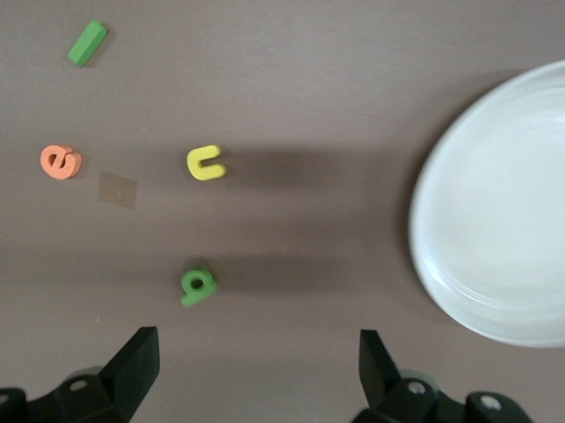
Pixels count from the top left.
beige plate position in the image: 503,212
